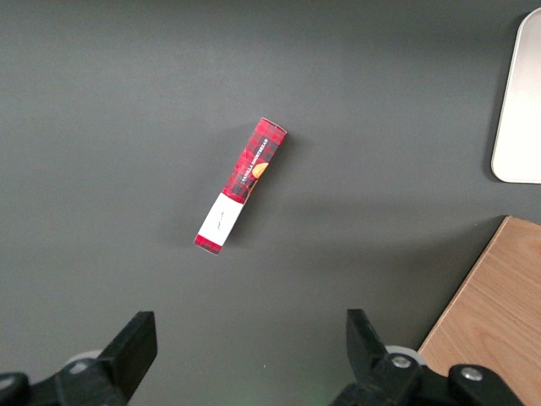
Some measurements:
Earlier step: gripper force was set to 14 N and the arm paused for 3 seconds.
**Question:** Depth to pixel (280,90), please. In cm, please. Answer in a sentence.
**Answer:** Pixel (280,90) sits about 51.3 cm away.

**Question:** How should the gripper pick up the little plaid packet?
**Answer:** Close gently across its narrow width so that it isn't crushed.

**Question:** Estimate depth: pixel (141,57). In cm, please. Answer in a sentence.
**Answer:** That's 49.9 cm.

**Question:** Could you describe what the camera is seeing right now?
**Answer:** A small red plaid and white packet lies on a plain grey surface. A white rounded-corner object and a wood-grain panel come in from the right side. Two black gripper fingers show along the bottom edge.

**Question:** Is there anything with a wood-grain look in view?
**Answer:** Yes, a wood-grain panel is in the lower right corner.

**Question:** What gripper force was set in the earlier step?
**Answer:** 14 N

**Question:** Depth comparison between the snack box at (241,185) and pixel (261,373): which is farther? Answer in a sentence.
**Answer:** I'd go with pixel (261,373).

